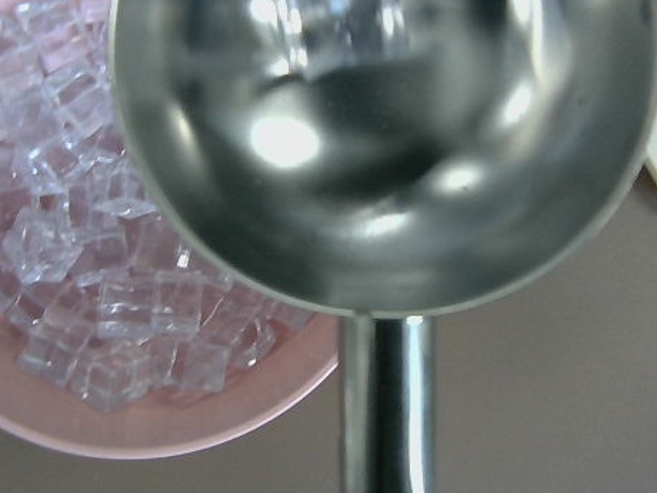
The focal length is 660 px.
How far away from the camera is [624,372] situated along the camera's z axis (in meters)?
0.342

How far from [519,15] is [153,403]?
198 millimetres

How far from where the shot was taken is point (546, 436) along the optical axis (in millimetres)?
337

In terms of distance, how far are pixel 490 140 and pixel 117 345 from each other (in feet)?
0.646

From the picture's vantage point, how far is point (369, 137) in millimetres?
129

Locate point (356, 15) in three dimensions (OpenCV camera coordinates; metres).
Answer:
(0.006, -0.046, 0.129)

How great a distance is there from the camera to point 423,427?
10.8 centimetres

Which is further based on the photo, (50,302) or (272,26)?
(50,302)

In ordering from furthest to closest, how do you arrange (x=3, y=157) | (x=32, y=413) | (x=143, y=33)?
1. (x=3, y=157)
2. (x=32, y=413)
3. (x=143, y=33)

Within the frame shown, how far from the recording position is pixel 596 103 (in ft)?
0.401

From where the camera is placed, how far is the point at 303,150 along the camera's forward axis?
128mm

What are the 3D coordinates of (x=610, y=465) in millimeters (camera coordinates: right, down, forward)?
(142, 109, 339)

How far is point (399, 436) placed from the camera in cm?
10.6

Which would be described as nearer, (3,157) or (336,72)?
(336,72)

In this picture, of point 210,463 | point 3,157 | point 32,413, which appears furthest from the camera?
point 210,463

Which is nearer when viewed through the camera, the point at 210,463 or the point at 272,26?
the point at 272,26

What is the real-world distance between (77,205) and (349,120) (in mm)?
184

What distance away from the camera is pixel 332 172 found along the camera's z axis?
0.128 meters

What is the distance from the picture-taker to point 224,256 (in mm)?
118

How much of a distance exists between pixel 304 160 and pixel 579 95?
53 millimetres

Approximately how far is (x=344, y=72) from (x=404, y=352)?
57 millimetres

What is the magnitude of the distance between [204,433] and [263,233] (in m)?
0.136

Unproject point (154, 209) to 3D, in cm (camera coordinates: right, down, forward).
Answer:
(-7.4, -1.6, 27.9)
